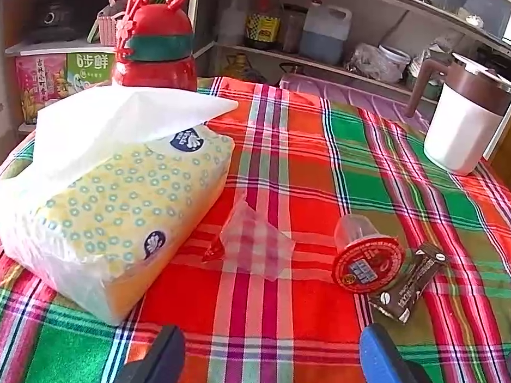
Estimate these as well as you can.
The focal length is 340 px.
**Question:** Is the red lid near x=367, y=264 too wide to fit in a gripper that opens to 10 cm? True or false?
**Answer:** False.

**Question:** Looking at this image, is the red bottle near x=156, y=33 placed to the right or the left of the red lid near x=367, y=264?
**Answer:** left

**Question:** In terms of the image's left and right, which way does the brown wrapper near x=425, y=262 go to reach the red bottle near x=156, y=33?
**Answer:** left

**Question:** Assuming the red bottle near x=156, y=33 stays put, should the brown wrapper near x=425, y=262 be carried down or up in the picture to reach it?
**Answer:** up

**Question:** Which vertical direction in the frame gets the red lid near x=367, y=264 over to the red bottle near x=156, y=33?
**Answer:** up

